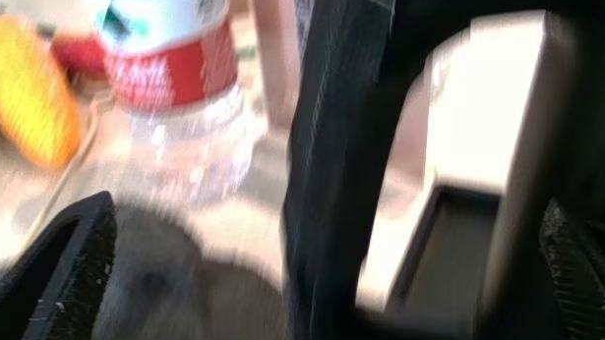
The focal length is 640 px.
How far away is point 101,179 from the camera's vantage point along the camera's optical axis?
36.3 cm

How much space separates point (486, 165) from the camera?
35.1 cm

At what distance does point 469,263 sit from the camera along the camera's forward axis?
286 mm

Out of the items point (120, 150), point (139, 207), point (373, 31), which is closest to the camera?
point (373, 31)

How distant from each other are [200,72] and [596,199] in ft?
0.69

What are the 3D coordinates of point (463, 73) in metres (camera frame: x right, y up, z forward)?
(0.102, 0.061, 0.422)

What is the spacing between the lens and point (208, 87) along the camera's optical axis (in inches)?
11.92

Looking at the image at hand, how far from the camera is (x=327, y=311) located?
15.8 cm

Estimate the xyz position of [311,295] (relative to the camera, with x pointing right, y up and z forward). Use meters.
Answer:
(0.002, -0.031, 0.155)

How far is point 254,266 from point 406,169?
0.332ft

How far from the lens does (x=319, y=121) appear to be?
12.9cm

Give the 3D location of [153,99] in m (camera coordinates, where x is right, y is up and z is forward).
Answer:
(-0.069, 0.032, 0.297)

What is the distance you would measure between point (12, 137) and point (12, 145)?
0.063 feet

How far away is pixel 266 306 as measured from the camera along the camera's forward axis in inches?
9.81

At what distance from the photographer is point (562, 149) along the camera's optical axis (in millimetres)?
119

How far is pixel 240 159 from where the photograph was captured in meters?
0.34

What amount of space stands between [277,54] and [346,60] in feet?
0.74

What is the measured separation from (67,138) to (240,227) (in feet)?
0.40

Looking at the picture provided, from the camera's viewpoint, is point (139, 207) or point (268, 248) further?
point (268, 248)

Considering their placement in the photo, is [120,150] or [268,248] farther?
[120,150]

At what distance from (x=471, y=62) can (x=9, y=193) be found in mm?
298

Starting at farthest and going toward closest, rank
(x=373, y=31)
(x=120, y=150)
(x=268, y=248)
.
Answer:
(x=120, y=150) → (x=268, y=248) → (x=373, y=31)

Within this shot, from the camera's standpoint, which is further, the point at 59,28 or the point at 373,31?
the point at 59,28
